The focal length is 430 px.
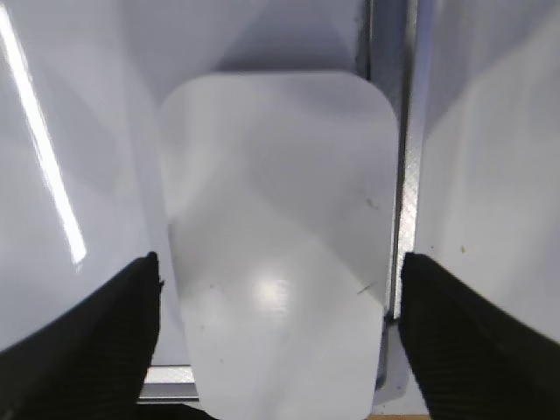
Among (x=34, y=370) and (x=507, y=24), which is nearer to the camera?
(x=34, y=370)

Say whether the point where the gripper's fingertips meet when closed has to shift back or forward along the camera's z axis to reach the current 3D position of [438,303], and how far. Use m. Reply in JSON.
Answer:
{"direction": "back", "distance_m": 0.026}

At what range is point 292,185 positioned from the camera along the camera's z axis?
11.6 centimetres

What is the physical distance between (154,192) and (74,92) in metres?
0.040

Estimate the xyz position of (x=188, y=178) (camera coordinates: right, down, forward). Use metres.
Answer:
(-0.026, -0.004, 0.119)

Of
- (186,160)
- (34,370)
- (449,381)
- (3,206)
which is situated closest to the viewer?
(34,370)

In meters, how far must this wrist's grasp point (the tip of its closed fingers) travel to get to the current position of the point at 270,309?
0.015

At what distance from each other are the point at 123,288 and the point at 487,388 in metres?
0.075

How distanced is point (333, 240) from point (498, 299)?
9.2 cm

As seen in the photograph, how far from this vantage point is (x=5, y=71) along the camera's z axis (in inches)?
5.23

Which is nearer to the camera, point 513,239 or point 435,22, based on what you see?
point 435,22

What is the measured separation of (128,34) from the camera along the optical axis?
0.126 m

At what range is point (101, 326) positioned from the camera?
0.084 meters

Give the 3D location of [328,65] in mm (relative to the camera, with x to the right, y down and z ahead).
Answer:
(14, -38, 128)

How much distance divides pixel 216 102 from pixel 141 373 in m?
0.070

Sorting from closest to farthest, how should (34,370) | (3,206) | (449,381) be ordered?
(34,370) → (449,381) → (3,206)

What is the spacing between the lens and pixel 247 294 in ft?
0.426

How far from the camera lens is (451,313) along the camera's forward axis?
3.52 inches

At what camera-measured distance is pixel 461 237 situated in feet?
0.521

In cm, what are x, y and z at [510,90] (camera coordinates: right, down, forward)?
(7.0, -3.1, 13.2)

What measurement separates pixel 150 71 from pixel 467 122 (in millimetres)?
100

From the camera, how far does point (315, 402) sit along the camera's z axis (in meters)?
0.154

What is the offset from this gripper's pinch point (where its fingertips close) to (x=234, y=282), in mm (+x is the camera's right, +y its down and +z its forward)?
(-13, 1, 7)

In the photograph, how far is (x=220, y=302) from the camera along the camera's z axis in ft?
0.430

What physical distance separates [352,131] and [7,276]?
150mm

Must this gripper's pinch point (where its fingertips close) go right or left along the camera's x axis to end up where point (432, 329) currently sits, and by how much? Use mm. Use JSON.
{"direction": "right", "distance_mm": 35}

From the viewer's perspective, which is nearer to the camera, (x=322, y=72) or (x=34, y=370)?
(x=34, y=370)
